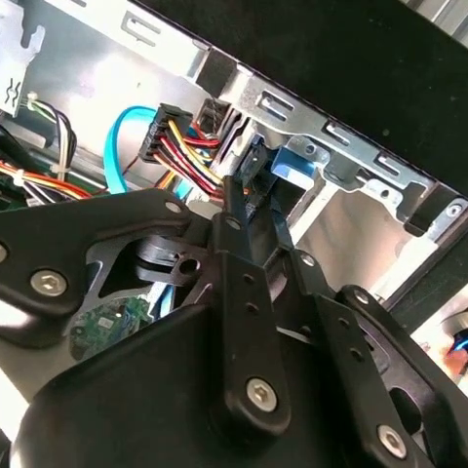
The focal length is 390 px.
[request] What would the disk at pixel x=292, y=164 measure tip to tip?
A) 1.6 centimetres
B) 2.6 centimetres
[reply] A)
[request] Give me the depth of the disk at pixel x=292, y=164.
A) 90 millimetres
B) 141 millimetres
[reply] B)
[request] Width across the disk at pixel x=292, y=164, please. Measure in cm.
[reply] 1.0 centimetres
